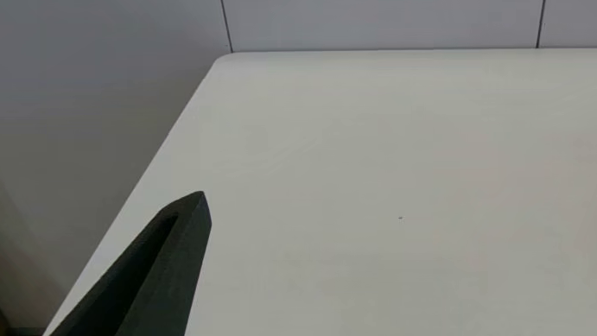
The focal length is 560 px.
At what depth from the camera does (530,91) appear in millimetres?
597

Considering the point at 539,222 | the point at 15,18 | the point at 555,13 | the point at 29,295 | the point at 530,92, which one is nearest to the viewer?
the point at 539,222

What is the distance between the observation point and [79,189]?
949 millimetres

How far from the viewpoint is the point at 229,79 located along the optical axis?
674 millimetres

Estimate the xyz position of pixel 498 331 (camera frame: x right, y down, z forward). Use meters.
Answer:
(0.131, 0.106, 0.341)

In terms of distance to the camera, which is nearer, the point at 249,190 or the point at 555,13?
the point at 249,190

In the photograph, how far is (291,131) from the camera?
567 millimetres

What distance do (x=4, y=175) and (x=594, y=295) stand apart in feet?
2.953

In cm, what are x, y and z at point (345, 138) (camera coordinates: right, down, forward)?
(4.7, -2.8, 54.7)

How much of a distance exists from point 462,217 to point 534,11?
35.6 cm

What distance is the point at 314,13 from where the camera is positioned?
0.707m

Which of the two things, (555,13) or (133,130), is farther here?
(133,130)

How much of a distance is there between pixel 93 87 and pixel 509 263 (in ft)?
2.088

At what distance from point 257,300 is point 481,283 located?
15.8 centimetres

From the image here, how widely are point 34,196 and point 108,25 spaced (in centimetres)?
36.1

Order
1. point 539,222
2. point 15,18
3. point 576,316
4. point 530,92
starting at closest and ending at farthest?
point 576,316, point 539,222, point 530,92, point 15,18

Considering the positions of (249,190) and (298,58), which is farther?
(298,58)

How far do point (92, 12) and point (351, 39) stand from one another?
32.1 centimetres

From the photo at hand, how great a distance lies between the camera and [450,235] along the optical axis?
1.382 feet

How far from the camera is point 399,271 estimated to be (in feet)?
1.297

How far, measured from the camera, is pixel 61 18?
2.534 ft

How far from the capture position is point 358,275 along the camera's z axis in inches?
15.55

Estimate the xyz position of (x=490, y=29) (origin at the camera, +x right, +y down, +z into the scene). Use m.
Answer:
(0.238, -0.171, 0.682)
